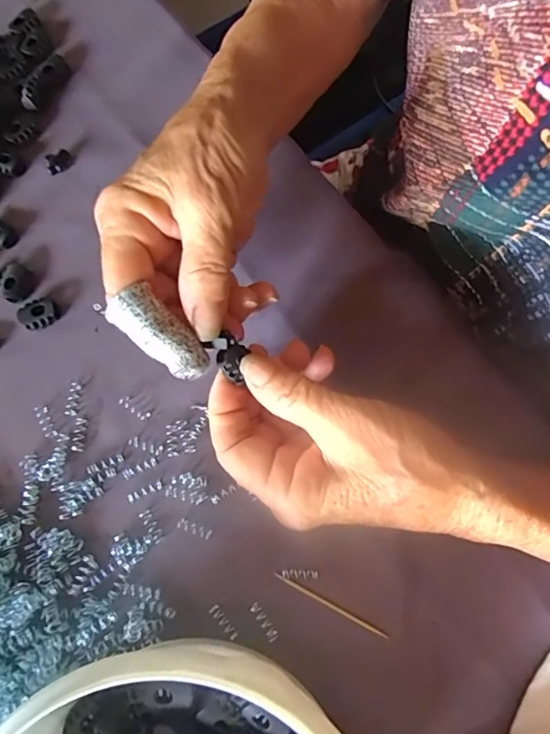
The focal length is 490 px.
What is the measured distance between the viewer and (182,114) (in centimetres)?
21.3

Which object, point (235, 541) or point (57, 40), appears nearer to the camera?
point (235, 541)

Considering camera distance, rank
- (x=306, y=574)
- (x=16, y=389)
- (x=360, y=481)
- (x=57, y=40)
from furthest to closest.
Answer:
(x=57, y=40), (x=16, y=389), (x=306, y=574), (x=360, y=481)

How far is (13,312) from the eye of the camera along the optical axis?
28.6cm

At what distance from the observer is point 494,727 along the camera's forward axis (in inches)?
8.99

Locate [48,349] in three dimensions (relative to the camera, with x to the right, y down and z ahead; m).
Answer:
(-0.131, -0.010, 0.283)

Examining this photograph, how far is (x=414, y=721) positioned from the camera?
0.229m

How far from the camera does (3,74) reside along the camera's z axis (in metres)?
0.323

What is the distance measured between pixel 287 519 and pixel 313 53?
0.803ft

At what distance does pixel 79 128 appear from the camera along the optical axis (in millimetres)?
320

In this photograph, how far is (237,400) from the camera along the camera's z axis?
23.0cm

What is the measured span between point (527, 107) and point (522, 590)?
0.735ft

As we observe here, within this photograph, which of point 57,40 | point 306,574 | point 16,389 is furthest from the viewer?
point 57,40

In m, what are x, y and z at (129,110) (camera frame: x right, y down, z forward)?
(-0.096, -0.170, 0.324)

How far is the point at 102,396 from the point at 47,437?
0.036 metres

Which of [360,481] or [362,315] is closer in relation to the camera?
[360,481]

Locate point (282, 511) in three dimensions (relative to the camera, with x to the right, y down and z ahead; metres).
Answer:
(0.003, 0.061, 0.206)

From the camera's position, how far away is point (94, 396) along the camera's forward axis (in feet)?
0.902

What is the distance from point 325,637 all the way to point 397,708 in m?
0.044

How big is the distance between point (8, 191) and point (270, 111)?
0.177 meters

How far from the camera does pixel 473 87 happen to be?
224 mm

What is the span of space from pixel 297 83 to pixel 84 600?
0.288 metres

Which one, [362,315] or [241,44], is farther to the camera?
[362,315]
